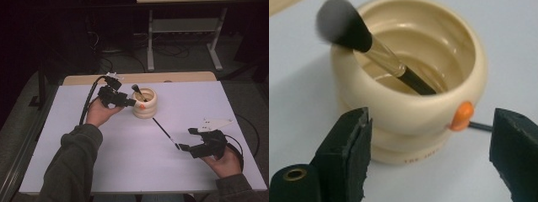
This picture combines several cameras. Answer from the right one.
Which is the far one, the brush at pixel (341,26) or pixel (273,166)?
pixel (273,166)

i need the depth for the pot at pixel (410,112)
approx. 13.6 cm

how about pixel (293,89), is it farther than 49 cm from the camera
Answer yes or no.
no

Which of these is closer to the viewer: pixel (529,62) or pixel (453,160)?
pixel (453,160)

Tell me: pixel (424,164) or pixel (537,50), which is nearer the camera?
pixel (424,164)

